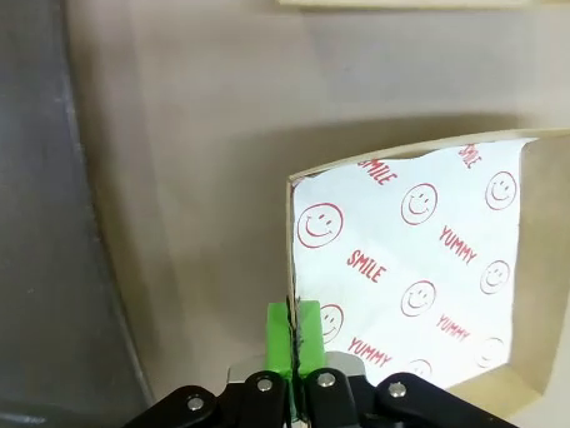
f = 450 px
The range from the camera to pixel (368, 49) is 17 centimetres.
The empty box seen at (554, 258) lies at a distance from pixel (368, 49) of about 13 centimetres.
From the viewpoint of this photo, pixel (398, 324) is 20 centimetres away.
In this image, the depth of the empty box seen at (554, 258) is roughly 19 centimetres.
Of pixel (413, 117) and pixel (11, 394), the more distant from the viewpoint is pixel (11, 394).
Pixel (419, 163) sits 17 centimetres from the camera.
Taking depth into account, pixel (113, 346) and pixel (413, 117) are 18 centimetres apart.
